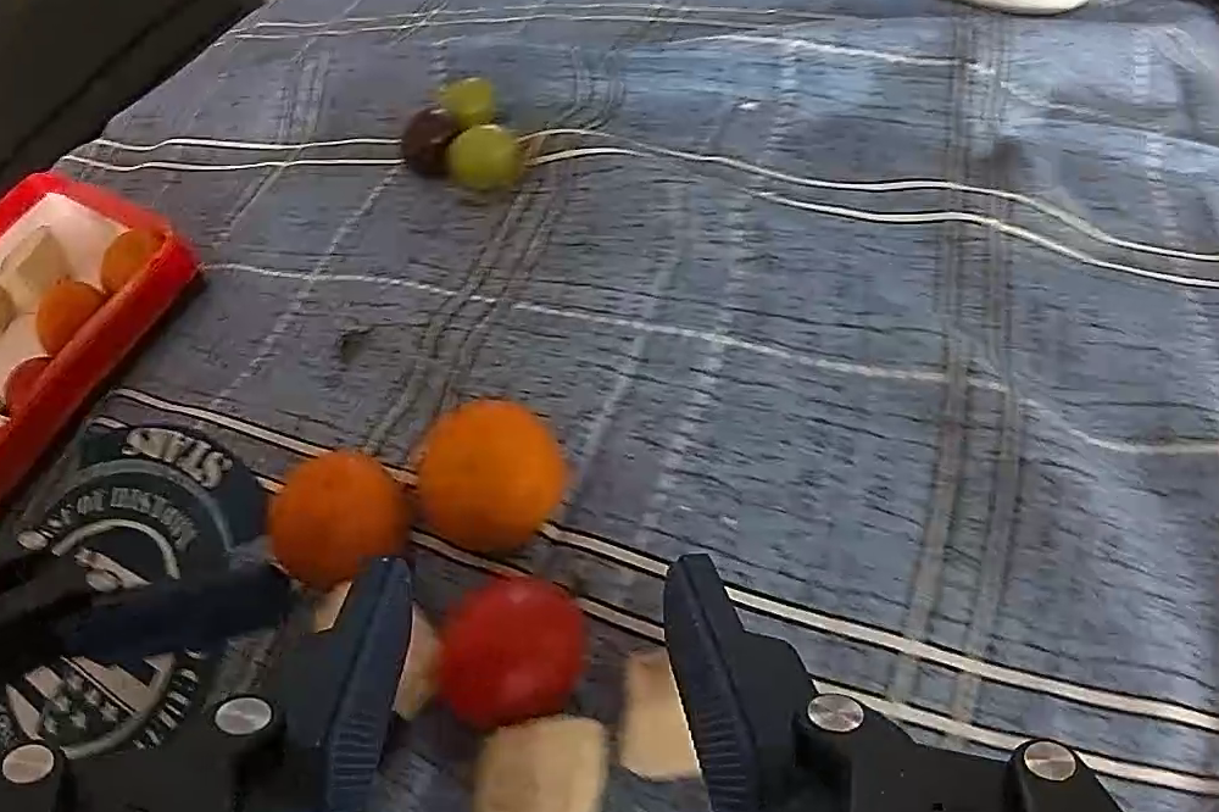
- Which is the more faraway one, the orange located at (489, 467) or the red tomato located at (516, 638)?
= orange
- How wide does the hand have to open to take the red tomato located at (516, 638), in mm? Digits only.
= 30
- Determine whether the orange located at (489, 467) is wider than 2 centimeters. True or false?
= True
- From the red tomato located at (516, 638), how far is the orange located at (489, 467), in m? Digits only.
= 0.042
